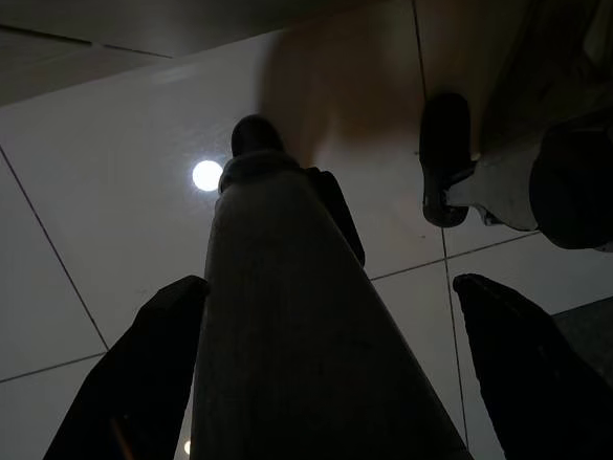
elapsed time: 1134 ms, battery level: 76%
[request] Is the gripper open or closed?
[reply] It looks open.
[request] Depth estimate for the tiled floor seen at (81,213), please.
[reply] Around 58.5 cm.
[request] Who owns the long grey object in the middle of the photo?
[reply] The photo doesn't show who owns it, so I can't tell.
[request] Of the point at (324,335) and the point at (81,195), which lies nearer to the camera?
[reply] The point at (324,335).
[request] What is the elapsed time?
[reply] The elapsed time is 1134 ms.
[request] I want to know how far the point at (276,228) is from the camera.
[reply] Around 17.2 cm.
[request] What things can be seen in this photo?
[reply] Tiled floor, long grey object, dark gripper fingers, dark shoe-like shapes, light reflection
